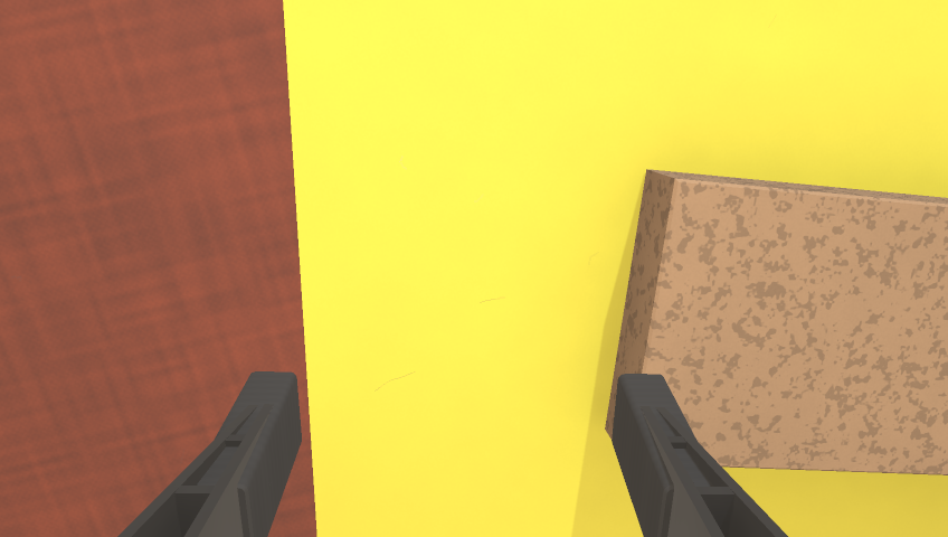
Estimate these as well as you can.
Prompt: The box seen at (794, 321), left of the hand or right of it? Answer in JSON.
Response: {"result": "right"}

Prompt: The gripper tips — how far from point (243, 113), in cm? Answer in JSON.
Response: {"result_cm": 10.5}

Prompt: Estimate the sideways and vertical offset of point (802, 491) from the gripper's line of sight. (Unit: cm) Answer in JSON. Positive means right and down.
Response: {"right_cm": 12.1, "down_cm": 7.7}

